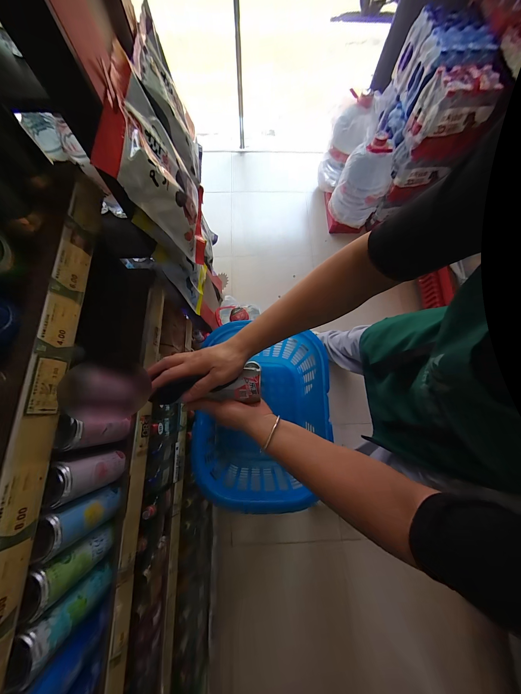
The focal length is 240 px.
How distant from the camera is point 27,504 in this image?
9.31 inches

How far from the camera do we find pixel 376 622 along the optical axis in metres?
1.424

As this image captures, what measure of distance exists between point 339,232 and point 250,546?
72.13 inches

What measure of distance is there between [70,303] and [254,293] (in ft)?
4.058

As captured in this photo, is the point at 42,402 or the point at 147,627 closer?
the point at 42,402

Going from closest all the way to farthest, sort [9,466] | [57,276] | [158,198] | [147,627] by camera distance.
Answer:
[9,466]
[57,276]
[158,198]
[147,627]

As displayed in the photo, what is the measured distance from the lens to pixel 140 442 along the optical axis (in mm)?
476

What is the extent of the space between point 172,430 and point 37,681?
0.443 metres

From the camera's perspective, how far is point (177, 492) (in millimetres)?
695

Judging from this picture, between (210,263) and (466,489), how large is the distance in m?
0.877

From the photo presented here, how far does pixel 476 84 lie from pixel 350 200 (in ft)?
1.919

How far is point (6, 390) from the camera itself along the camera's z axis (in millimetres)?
245

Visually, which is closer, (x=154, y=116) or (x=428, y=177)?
(x=154, y=116)

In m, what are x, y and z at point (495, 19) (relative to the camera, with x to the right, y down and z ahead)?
(1.020, -1.426, 1.052)

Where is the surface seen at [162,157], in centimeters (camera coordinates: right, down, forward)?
(-14.5, -28.1, 35.8)

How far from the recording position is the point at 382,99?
133.8 centimetres

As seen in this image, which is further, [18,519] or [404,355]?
[404,355]

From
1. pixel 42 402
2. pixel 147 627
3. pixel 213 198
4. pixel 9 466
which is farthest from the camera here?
pixel 213 198

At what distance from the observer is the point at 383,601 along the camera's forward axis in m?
1.490

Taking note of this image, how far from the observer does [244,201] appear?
1684 mm

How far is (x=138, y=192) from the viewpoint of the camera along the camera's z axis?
0.320 m

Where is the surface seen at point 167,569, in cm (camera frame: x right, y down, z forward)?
(-23.0, 54.8, 59.6)

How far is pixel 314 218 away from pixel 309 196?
15.3 centimetres
